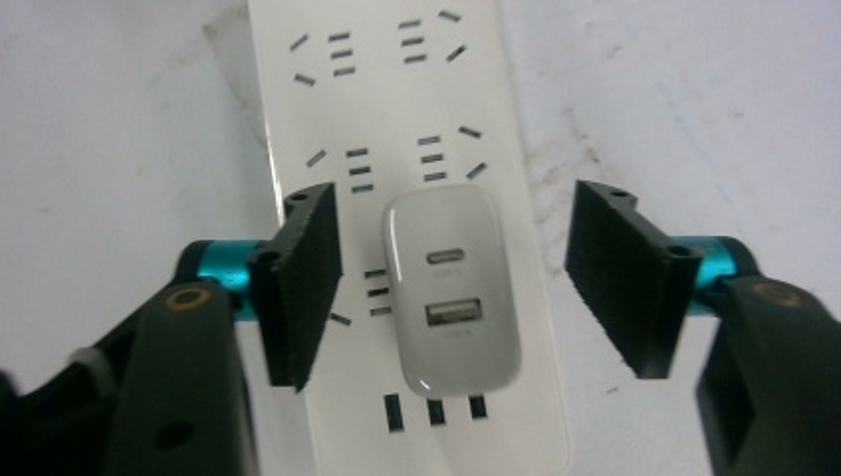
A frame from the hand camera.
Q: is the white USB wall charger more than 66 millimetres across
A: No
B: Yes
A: A
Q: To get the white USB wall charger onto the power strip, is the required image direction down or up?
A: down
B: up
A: B
